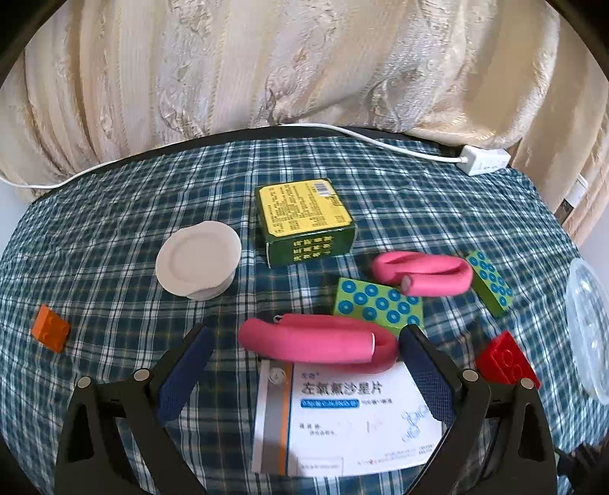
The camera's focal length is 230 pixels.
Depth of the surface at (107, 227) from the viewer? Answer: 197 millimeters.
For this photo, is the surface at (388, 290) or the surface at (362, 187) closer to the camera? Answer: The surface at (388, 290).
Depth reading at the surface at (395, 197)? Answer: 239 millimeters.
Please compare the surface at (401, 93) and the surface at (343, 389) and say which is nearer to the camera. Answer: The surface at (343, 389).
